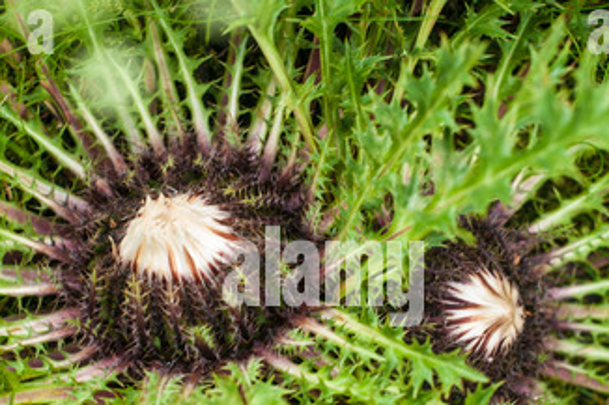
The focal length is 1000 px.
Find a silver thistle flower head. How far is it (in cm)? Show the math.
Pixel: (178, 239)
Opposite edges: (120, 243), (236, 236)
Apparent size = √((236 - 120)² + (243 - 236)²) = 116 px
Physical size ≈ 2.9 cm
Distance from the camera = focal length · physical size / apparent size = 1000 · 2.9 / 116 = 25.0 cm
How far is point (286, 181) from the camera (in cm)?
28.1
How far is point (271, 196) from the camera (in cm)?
27.5
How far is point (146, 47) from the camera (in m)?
0.28
